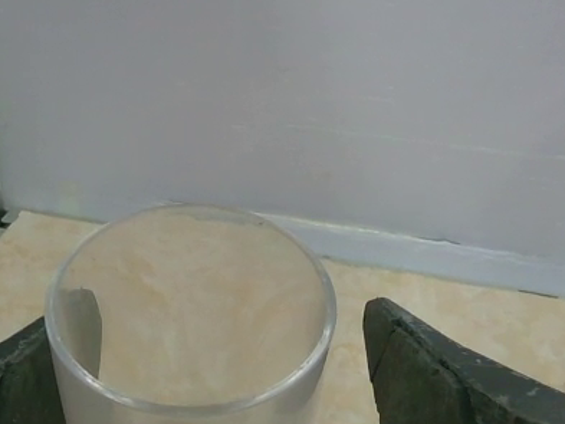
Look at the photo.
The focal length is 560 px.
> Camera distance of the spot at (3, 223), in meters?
0.47
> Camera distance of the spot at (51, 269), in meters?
0.40
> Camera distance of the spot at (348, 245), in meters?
0.44
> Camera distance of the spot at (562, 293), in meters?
0.41
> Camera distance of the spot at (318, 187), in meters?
0.43
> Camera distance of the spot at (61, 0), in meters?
0.38
